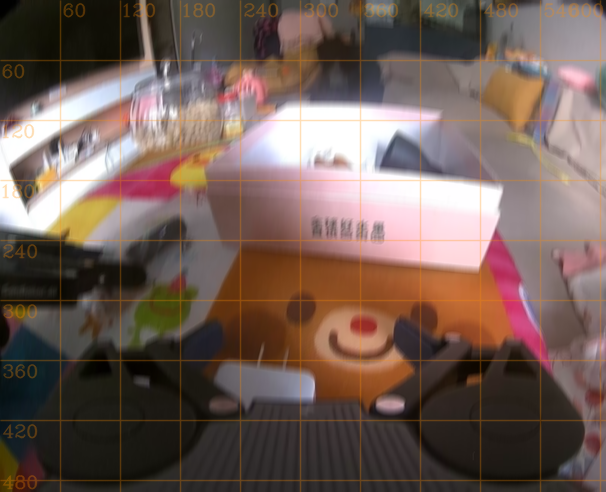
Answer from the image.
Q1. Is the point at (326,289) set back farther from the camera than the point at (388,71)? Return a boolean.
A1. false

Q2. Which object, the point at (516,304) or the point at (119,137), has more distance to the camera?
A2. the point at (119,137)

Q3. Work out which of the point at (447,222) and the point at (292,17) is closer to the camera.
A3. the point at (447,222)

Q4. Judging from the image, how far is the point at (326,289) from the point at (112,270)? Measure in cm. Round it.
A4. approx. 15 centimetres

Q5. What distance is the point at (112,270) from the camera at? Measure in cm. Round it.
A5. approx. 16 centimetres

